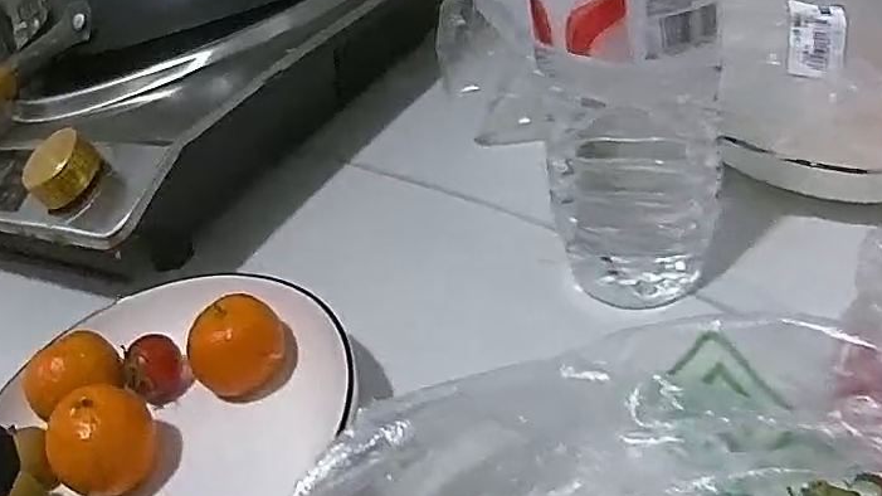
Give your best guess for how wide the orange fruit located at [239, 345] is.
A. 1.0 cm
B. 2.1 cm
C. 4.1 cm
C
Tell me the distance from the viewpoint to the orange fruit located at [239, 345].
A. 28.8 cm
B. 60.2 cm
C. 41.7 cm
A
